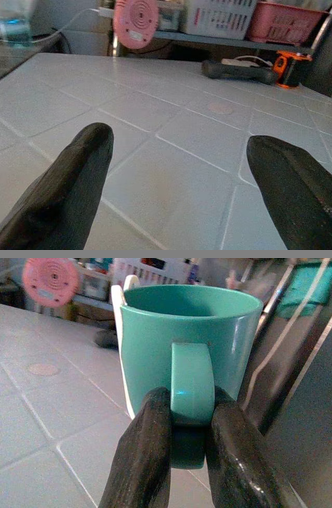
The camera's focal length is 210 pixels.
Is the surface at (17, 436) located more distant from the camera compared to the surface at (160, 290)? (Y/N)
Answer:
Y
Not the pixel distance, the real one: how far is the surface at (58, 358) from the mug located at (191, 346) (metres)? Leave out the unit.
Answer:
0.411
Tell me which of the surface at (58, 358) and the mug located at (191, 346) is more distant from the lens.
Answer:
surface at (58, 358)
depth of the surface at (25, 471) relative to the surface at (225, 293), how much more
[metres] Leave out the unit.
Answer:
0.046
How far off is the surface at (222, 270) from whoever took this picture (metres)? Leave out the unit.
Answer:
0.935
